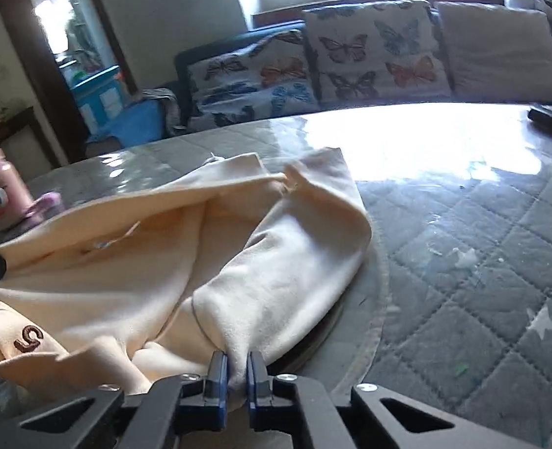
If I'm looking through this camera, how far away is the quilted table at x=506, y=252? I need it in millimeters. 233
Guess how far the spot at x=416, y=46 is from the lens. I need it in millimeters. 1449
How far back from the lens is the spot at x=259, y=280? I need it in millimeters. 186
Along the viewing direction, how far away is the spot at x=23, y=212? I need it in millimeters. 508
